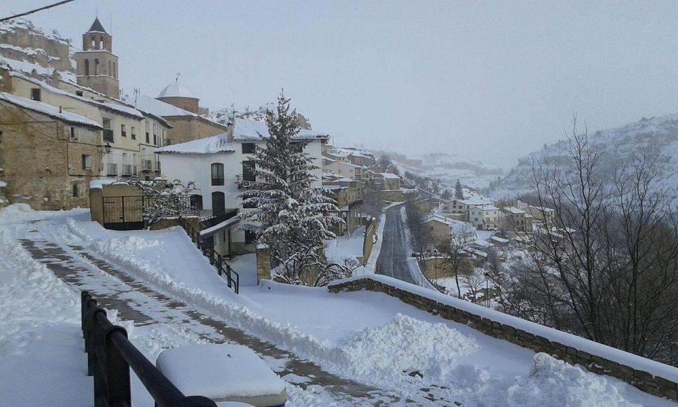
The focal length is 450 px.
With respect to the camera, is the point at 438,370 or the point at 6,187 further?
the point at 6,187

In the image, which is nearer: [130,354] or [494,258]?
[130,354]

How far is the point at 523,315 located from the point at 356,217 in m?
44.4

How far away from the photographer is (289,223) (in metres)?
21.1

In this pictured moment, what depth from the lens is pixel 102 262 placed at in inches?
608

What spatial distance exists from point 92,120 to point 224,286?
29.1 meters

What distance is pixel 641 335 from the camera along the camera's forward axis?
1072 cm

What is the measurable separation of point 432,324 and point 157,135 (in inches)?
1982

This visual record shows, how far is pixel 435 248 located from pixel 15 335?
54.5m

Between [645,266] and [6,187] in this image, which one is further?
[6,187]

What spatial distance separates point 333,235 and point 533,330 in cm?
1391

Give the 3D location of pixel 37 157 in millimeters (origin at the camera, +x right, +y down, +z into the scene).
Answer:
(-19150, -2922, 28719)

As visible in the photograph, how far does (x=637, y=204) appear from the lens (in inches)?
506

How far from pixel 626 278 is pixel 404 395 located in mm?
8594

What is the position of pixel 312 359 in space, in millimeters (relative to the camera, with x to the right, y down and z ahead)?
(-497, 2890, 8383)

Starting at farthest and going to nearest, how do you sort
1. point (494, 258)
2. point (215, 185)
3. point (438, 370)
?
point (494, 258), point (215, 185), point (438, 370)

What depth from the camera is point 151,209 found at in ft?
73.3

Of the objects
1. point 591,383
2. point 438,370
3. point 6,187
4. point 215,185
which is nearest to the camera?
point 591,383

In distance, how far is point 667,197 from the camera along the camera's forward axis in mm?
13102

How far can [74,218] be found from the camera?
77.4ft

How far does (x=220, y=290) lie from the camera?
13.6 metres

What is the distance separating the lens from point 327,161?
79.7m

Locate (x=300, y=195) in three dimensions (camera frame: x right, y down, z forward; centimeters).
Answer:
(-184, -40, 2191)
